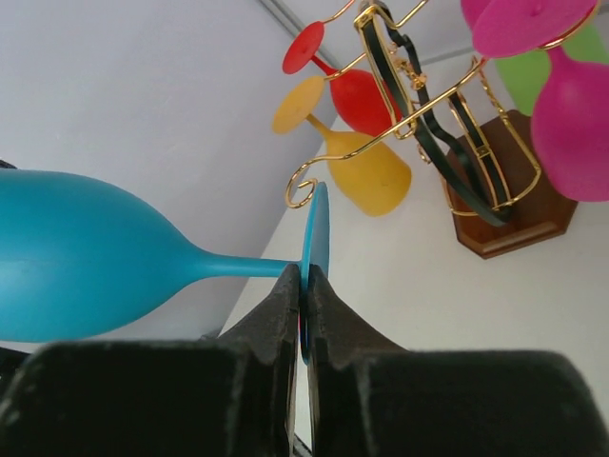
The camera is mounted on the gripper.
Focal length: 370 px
From the camera, how far is the spot at pixel column 20, row 309? Answer in a sentence.
Its depth is about 13.7cm.
Work out how far the spot at pixel column 537, row 75 is from the camera's viewpoint. Tell me briefly.
Around 32.5cm.
In this image, which is closer: the spot at pixel column 36, row 300 or the spot at pixel column 504, row 142? Tell me briefly.
The spot at pixel column 36, row 300, it seems.
From where the camera stands, is the spot at pixel column 283, row 147 or the spot at pixel column 30, row 155 closer? Tell me briefly.
The spot at pixel column 30, row 155, it seems.
At what distance from the camera does the spot at pixel column 201, row 149 appear? Tell me briefly.
Approximately 80.4cm.
